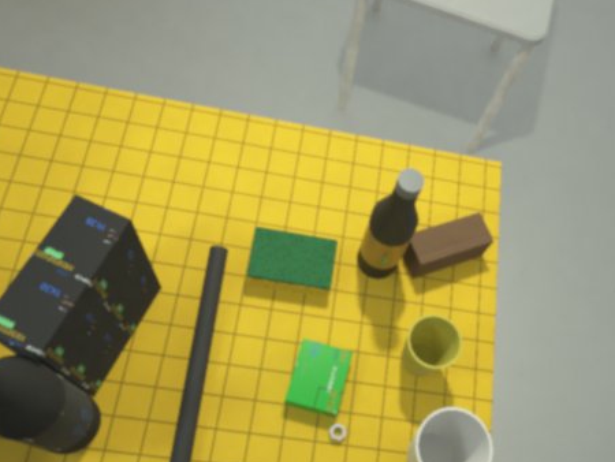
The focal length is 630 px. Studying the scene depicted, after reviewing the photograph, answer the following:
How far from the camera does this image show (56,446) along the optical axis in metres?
0.704

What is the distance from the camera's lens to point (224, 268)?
0.865m

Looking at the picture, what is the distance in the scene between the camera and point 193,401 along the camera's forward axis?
0.777 metres

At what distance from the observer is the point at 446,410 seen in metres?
0.703

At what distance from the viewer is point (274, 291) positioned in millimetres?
870

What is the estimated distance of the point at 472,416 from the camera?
700 millimetres

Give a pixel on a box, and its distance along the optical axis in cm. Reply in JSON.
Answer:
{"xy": [319, 377], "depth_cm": 79.3}

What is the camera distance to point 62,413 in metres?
0.648

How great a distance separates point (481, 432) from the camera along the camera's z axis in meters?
0.702

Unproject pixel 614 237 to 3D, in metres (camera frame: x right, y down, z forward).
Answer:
(0.857, 0.017, 1.664)

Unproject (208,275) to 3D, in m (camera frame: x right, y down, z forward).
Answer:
(-0.129, 0.062, 0.850)

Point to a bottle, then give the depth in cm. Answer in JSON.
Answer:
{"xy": [21, 401], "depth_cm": 58.3}

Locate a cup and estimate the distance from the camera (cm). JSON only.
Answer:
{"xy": [451, 449], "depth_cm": 78.6}
